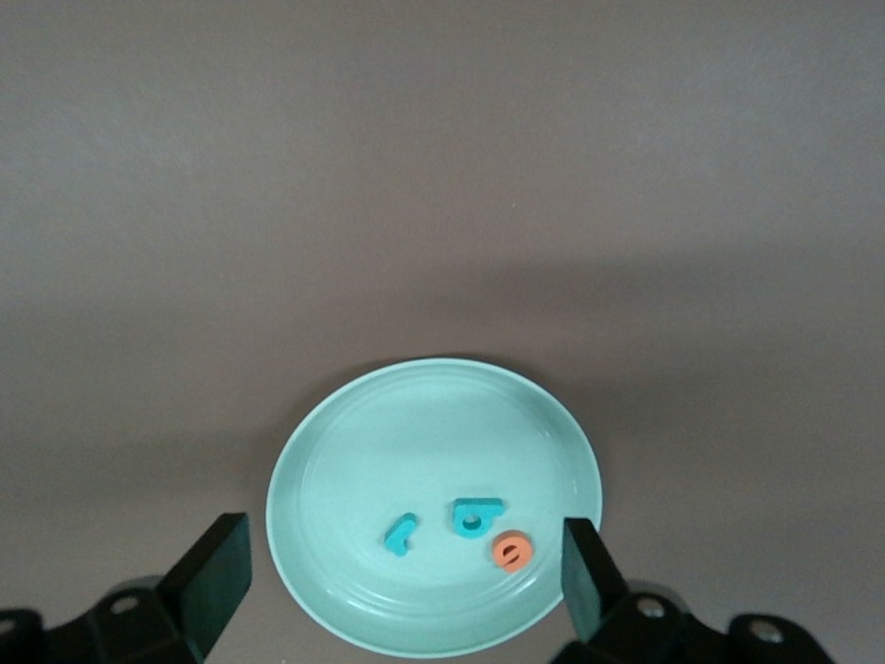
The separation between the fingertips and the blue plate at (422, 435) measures 16.2 centimetres.
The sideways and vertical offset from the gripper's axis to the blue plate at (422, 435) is 0.2 centimetres left and 2.0 centimetres down.
